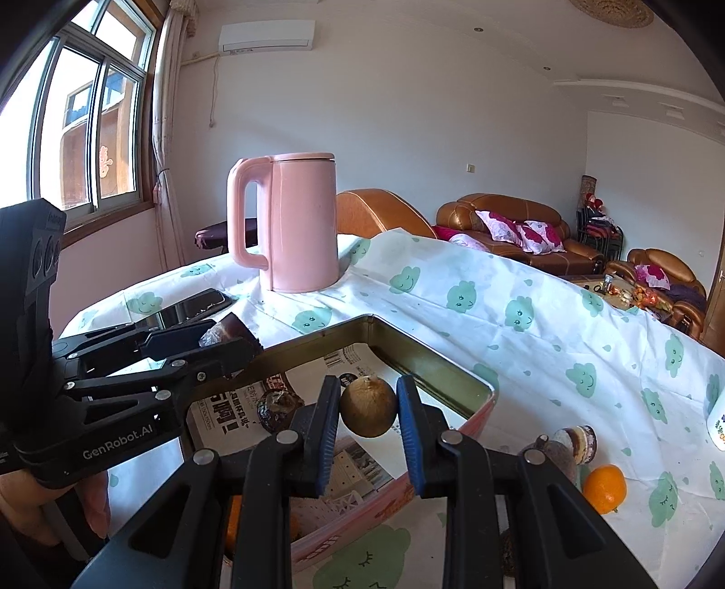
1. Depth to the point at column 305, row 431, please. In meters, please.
Its depth is about 0.083 meters.
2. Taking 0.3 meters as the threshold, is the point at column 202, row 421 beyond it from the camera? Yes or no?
no
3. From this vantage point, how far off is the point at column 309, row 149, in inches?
Somewhere near 79.2 inches.
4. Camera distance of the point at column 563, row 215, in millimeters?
It's 3168 millimeters away.
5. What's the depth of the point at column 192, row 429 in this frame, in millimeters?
It's roughly 174 millimeters from the lens.
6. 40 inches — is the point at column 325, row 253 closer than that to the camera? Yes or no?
yes
